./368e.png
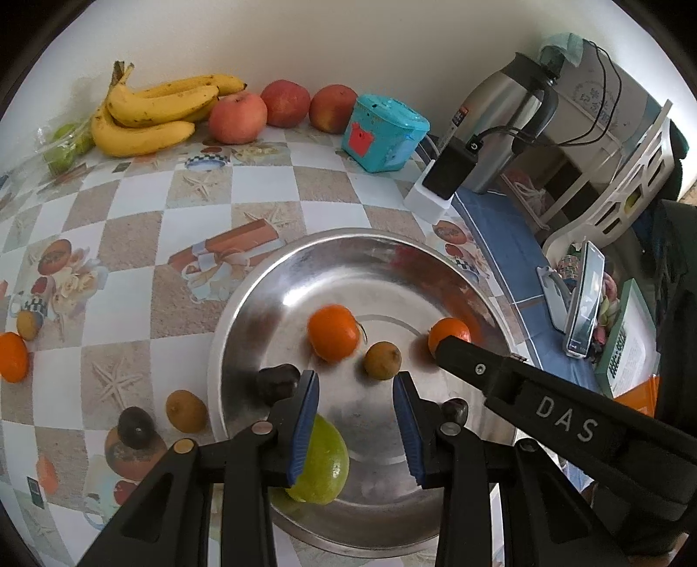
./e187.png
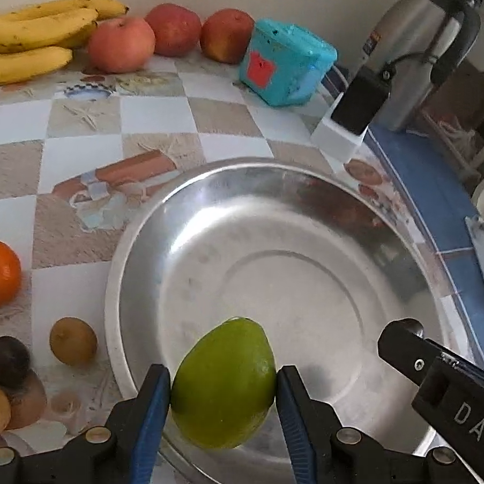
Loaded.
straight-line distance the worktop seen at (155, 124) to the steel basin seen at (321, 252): 0.180 meters
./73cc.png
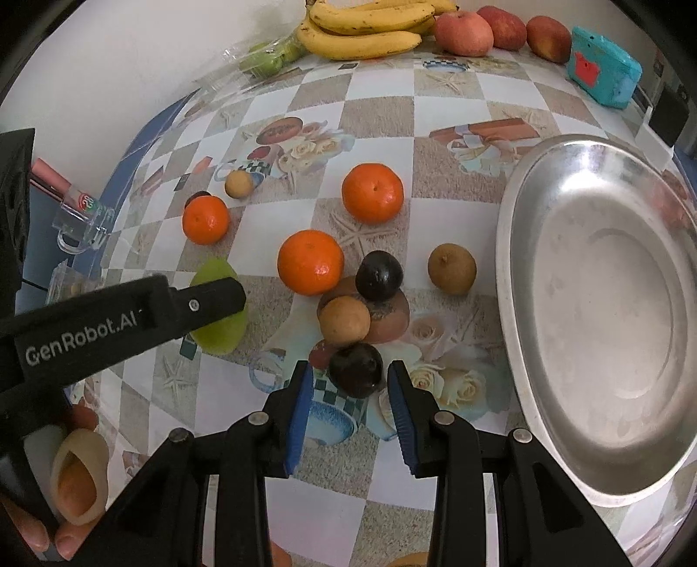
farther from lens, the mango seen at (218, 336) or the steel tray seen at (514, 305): the mango
